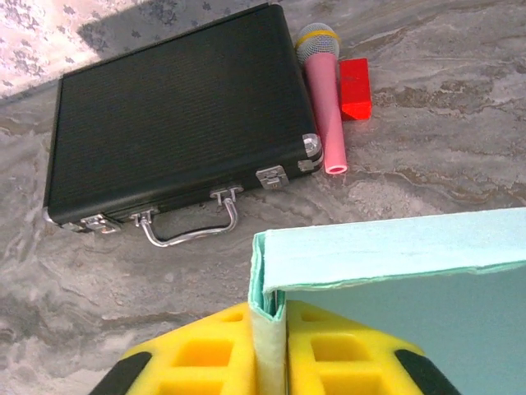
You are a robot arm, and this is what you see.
(1) Suppose the picture is shown in a mirror. Does the handle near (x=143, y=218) then appear on the right?
(1) no
(2) yes
Solution: 2
(2) If the red block near (x=355, y=86) were spun around to face directly away from the handle, which side of the picture would it be facing, left or right?
(1) right
(2) left
Solution: 1
(3) From the camera's view, which side of the gripper is the pink microphone on, left or right?
(1) right
(2) left
Solution: 1
